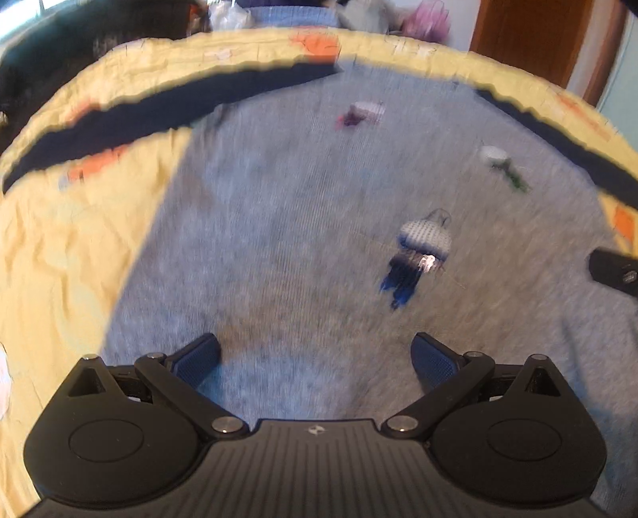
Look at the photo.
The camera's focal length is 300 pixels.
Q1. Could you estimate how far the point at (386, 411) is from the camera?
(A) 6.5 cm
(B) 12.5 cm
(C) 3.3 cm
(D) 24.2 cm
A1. (B) 12.5 cm

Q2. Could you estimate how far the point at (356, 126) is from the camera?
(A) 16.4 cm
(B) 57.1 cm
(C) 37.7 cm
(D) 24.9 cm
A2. (D) 24.9 cm

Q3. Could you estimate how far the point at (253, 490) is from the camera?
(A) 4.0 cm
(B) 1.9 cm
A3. (A) 4.0 cm

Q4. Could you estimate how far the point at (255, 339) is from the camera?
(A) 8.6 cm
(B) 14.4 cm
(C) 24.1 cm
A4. (B) 14.4 cm

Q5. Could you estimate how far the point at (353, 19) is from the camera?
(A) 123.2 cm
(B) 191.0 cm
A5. (A) 123.2 cm

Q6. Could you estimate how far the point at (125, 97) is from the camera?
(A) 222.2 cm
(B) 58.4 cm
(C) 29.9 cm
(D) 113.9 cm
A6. (C) 29.9 cm

